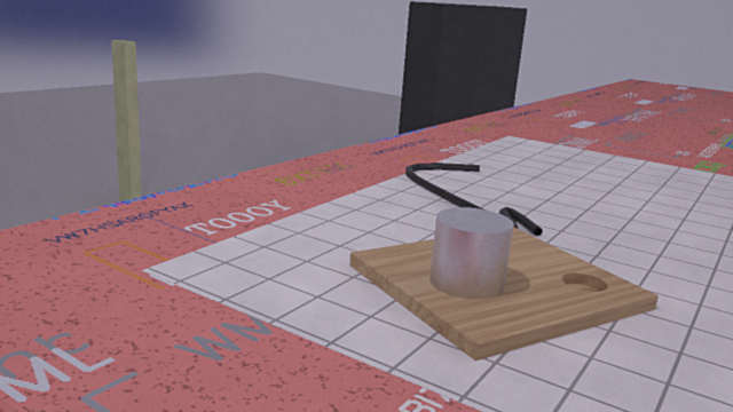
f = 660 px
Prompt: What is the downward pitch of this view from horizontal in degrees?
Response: 18

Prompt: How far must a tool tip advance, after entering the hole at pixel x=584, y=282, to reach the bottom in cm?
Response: 0.7

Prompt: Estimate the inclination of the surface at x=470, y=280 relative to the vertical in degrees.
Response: 0

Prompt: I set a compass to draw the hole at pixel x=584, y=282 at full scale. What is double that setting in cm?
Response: 2.4

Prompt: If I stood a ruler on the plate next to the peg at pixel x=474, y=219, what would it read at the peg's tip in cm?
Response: 3.6

